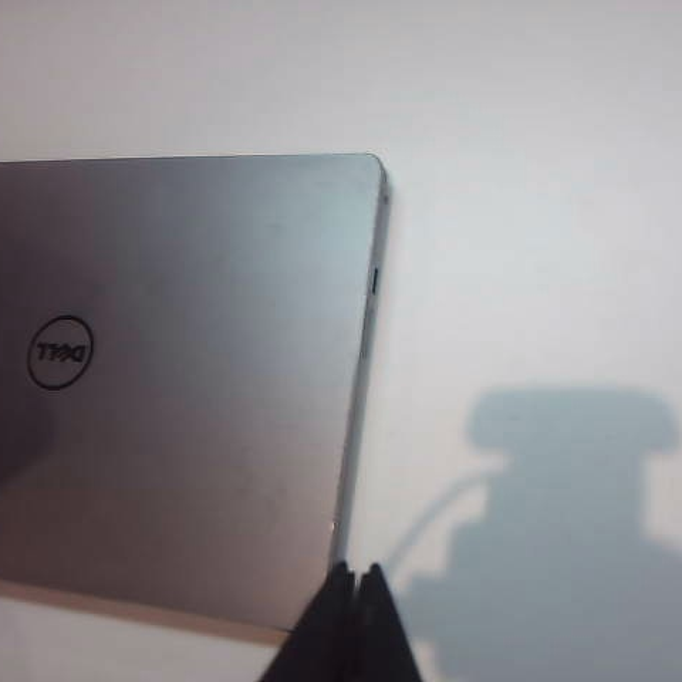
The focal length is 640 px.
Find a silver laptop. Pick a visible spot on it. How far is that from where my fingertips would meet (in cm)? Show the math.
Where the fingertips would meet: at (359, 590), depth ≈ 9.6 cm
Silver laptop: at (164, 313), depth ≈ 32.9 cm
Forward = object depth - fingertip depth = 32.9 - 9.6 = 23.3 cm
Right of the fingertips ≈ -12.1 cm
Down from the fingertips ≈ -5.0 cm
Straight-line distance = sqrt(forward^2 + right^2 + down^2) = sqrt(23.3^2 + (-12.1)^2 + (-5.0)^2) = 26.7 cm
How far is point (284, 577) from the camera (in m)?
0.281
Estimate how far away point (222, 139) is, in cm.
37.7
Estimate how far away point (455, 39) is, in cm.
36.0
